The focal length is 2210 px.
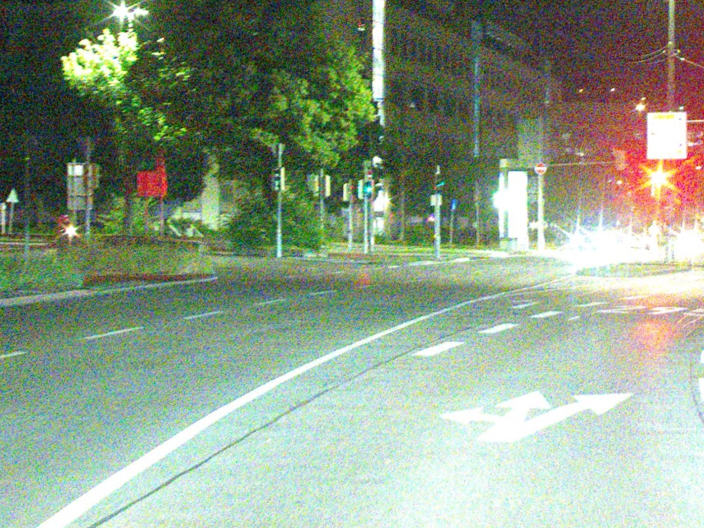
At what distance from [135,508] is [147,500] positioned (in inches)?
16.4

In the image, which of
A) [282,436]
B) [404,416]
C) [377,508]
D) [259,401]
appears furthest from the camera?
[259,401]

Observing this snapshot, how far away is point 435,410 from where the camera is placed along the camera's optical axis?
18.6 meters

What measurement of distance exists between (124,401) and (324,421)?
220 cm

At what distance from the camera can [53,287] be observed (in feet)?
129

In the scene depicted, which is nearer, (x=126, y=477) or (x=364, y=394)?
(x=126, y=477)

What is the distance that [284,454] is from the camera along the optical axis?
48.8 feet

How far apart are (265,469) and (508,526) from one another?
2805 mm

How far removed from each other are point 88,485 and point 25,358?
11.0 m

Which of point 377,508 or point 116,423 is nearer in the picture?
point 377,508

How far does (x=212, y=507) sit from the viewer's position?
39.6 feet

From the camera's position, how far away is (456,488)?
13.0 metres

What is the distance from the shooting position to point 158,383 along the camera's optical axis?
20.5m

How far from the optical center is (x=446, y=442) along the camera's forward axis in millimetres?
15791

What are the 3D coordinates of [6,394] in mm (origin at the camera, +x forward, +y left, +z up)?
(19119, 2985, -1113)

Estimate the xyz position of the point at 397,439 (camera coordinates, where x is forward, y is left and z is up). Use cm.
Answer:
(1611, -33, -127)

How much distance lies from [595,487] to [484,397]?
6593 mm

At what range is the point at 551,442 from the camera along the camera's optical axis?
52.3 feet

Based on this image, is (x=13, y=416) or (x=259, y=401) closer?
(x=13, y=416)

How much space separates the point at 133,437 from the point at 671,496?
4390 mm

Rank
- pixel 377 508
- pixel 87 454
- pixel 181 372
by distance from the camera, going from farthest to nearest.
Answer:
pixel 181 372
pixel 87 454
pixel 377 508

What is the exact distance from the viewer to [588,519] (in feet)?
38.6

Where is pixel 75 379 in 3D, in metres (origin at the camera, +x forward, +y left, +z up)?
(20.98, 2.62, -1.09)
